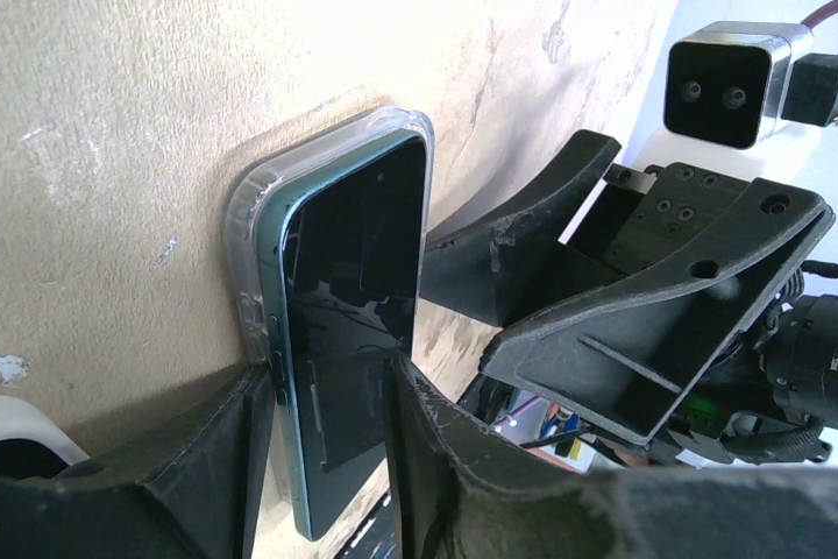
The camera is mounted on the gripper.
Measured at the fingertips, my distance to the phone at (332, 241) is 40 millimeters.
